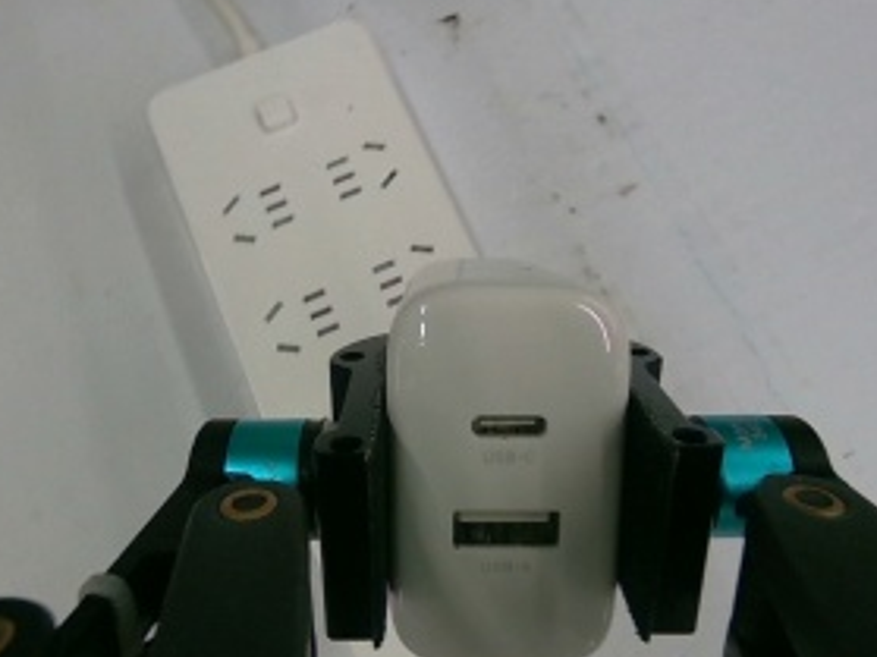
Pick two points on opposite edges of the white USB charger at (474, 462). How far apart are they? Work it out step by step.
True size ~ 2.9 cm
Edge pixels: (394, 462), (620, 462)
Size in the image = 620 - 394 = 226 px
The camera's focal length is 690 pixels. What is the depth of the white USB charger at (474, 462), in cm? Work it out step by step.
Distance = focal length * true size / size in the image = 690 * 2.9 / 226 = 8.9 cm
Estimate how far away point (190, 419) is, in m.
0.248
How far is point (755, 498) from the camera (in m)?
0.071
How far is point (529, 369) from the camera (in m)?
0.085
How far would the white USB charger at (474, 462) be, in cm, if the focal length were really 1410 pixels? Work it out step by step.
Distance = focal length * true size / size in the image = 1410 * 2.9 / 226 = 18.1 cm
